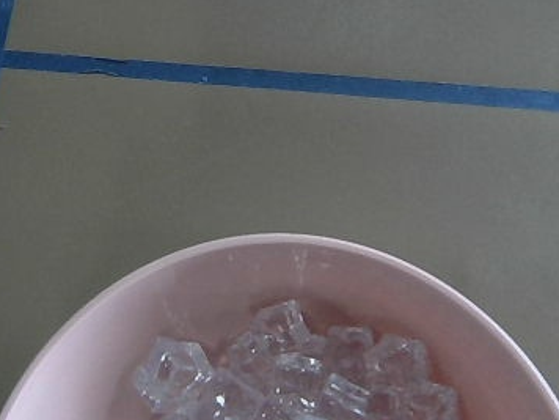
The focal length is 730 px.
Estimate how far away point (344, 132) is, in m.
0.359
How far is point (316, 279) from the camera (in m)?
0.277
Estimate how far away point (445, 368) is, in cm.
28.5
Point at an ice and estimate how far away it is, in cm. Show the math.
Location: (176, 367)
Edge pixels: (140, 393), (199, 347)
Span in pixels = √((199 − 140)² + (393 − 347)²) = 75 px
Actual span ≈ 3.0 cm
Distance from the camera = focal length × actual span ÷ span in pixels = 730 × 3.0 ÷ 75 = 29.2 cm
